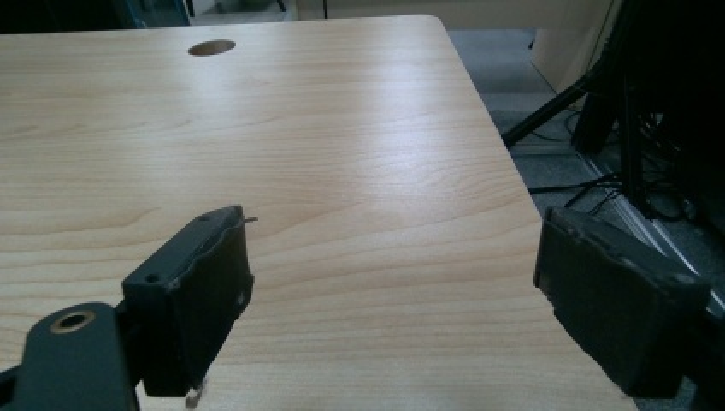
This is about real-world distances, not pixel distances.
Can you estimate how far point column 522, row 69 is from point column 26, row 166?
2123 mm

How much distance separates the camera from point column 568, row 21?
1419 mm

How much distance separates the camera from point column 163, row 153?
239 mm

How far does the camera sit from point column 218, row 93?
305 mm

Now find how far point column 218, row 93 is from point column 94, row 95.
111 mm

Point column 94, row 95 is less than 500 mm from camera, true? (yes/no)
Yes

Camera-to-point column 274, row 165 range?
224 mm

